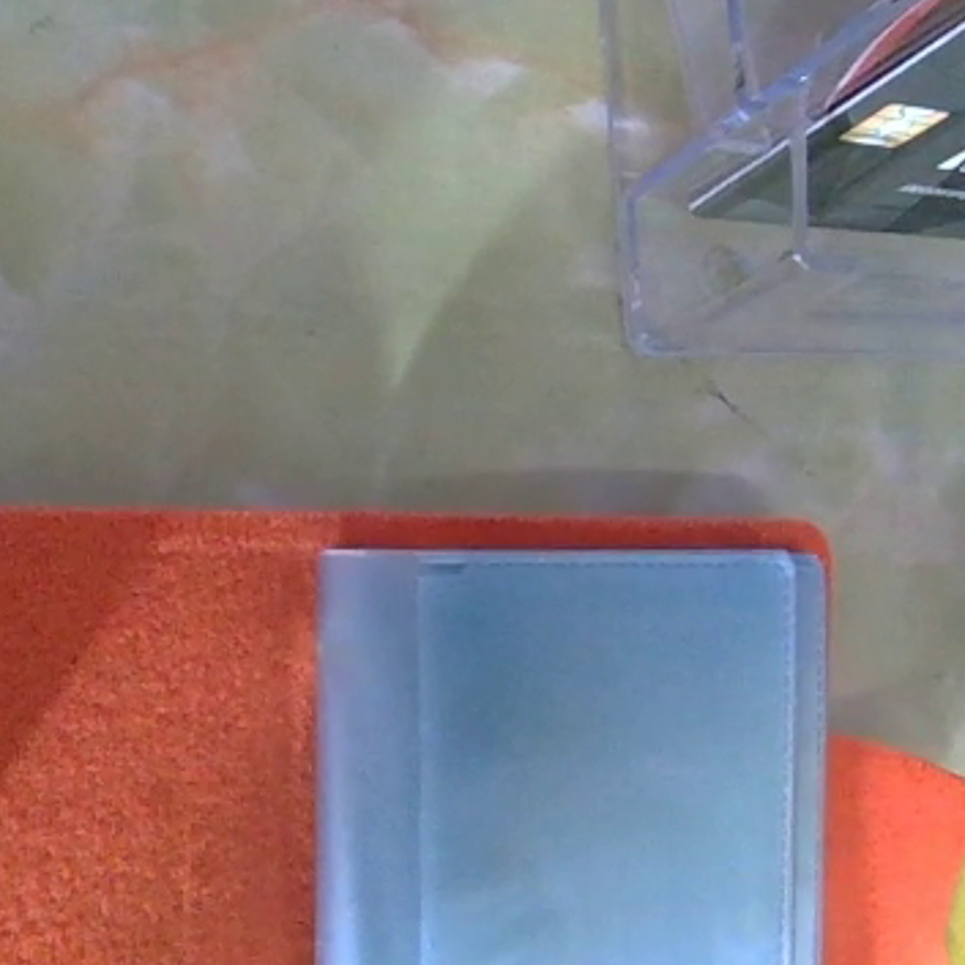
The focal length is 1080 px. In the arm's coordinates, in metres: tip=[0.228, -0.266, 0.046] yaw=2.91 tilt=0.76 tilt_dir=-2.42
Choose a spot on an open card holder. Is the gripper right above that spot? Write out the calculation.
Open card holder: pixel (589, 846)
Spot straight below the gripper: (315, 781)
Gap right in the image: about 0.034 m
Gap up in the image: about -0.009 m
Image right, in the arm's axes = (cos(yaw), sin(yaw)) = (cos(2.91), sin(2.91)) = (-0.973, 0.230)
Image up, in the arm's axes = (-sin(yaw), cos(yaw)) = (-0.230, -0.973)
Move = gap right * image right + gap up * image up = 0.034 * (-0.973, 0.230) + (-0.009) * (-0.230, -0.973) = (-0.031, 0.017) m
Target = tip + move = (0.228, -0.266) + (-0.031, 0.017) = (0.197, -0.249) m
Length of the move = sqrt((-0.031)^2 + 0.017^2) = 0.035 m
Lined up (within 0.02 m)? 0.035 >= 0.02, so no
